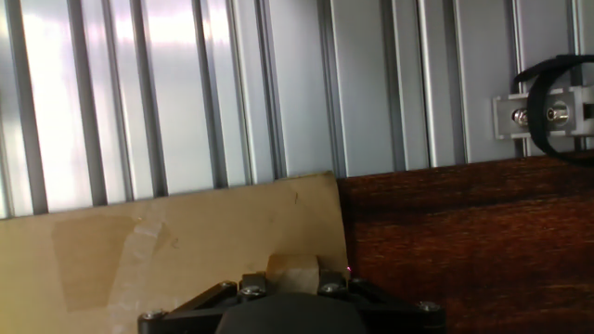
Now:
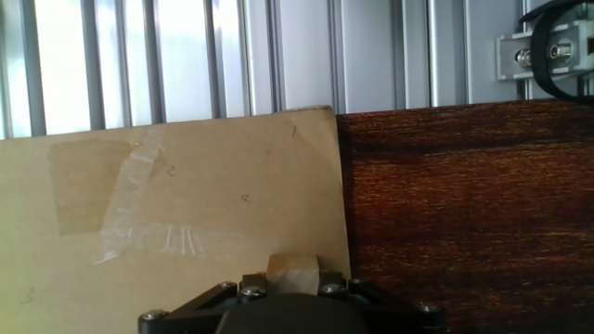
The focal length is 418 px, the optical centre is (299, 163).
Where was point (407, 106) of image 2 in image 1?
[407, 165]
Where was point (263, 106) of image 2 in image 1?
[264, 173]
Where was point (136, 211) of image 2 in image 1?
[142, 285]
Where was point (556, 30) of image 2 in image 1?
[552, 93]
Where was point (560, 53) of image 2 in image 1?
[556, 116]
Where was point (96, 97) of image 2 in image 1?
[97, 172]
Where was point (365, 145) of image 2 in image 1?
[367, 207]
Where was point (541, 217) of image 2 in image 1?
[544, 271]
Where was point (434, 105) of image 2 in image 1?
[434, 164]
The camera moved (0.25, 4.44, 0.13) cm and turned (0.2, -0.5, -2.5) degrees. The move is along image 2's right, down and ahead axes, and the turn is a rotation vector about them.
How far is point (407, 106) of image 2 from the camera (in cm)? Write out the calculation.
In image 1: (407, 165)
Lens distortion: small
Corrected for the turn = (407, 165) rotated by (-0.2, 0.5, 2.5) degrees = (411, 171)
Shift in y = 171 − 106 = 65 px
Pixels from centre = 171 − 163 = 8 px
Depth = (focal length × move down − pixels from centre × move ahead) ÷ shift = (418 × 4.44 − 8 × 0.13) ÷ 65 = (1855.92 − 1.04) ÷ 65 = 1854.88 ÷ 65 = 28.5 cm
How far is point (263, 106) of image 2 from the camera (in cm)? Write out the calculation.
In image 1: (264, 173)
Lens distortion: small
Corrected for the turn = (264, 173) rotated by (-0.2, 0.5, 2.5) degrees = (267, 173)
Shift in y = 173 − 106 = 67 px
Pixels from centre = 173 − 163 = 10 px
Depth = (focal length × move down − pixels from centre × move ahead) ÷ shift = (418 × 4.44 − 10 × 0.13) ÷ 67 = (1855.92 − 1.3) ÷ 67 = 1854.62 ÷ 67 = 27.7 cm
